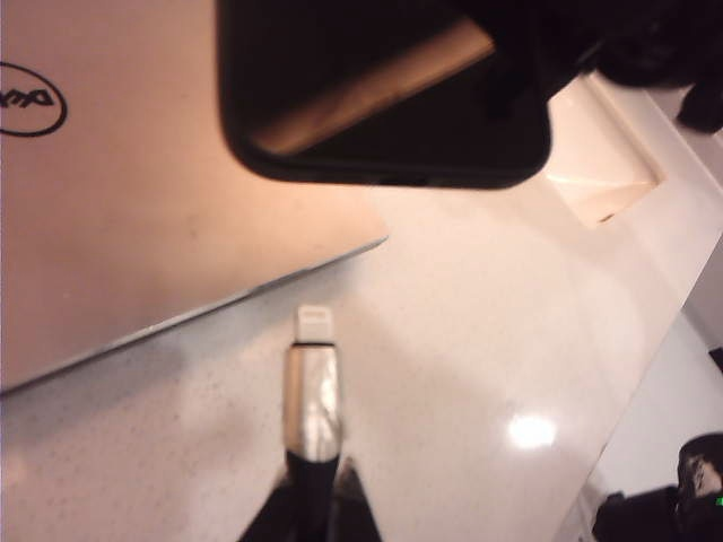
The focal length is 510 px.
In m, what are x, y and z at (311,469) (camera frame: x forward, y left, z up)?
(0.088, 0.010, -0.034)

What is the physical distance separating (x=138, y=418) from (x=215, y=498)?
43 mm

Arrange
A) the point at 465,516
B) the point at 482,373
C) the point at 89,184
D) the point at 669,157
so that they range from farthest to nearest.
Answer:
1. the point at 669,157
2. the point at 482,373
3. the point at 465,516
4. the point at 89,184

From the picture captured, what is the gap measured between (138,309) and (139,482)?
0.063 metres

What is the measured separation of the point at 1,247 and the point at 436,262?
0.252m

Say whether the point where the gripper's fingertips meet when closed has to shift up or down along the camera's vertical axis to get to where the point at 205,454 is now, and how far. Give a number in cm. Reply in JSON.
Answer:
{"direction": "down", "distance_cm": 3.5}

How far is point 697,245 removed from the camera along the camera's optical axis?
2.537ft

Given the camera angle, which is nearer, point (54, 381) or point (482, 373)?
point (54, 381)

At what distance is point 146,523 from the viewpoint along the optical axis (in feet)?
0.598

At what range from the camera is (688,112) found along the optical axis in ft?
0.567

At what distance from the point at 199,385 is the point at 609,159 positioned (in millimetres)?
681

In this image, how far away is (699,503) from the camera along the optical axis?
326 millimetres

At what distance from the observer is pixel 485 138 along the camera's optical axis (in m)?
0.121

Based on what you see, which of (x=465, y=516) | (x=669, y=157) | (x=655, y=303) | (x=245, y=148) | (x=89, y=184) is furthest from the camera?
(x=669, y=157)

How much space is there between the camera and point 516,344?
368mm

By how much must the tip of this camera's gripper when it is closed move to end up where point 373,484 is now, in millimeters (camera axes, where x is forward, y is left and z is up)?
(148, -10, -63)

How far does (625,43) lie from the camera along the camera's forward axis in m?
0.163

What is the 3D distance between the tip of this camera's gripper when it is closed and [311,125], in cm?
7.0

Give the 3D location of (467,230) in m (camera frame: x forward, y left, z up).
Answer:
(0.405, -0.076, 0.033)

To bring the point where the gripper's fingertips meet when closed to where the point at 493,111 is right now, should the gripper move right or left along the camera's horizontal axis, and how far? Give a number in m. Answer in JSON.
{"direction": "right", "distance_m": 0.039}

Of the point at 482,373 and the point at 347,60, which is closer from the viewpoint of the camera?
the point at 347,60

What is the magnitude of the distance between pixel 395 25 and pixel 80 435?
0.172m

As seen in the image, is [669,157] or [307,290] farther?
[669,157]

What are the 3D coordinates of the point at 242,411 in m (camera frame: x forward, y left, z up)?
(0.223, 0.056, -0.061)

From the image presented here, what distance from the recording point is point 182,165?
24.5 cm

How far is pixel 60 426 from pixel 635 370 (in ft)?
1.439

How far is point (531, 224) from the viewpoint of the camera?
0.478m
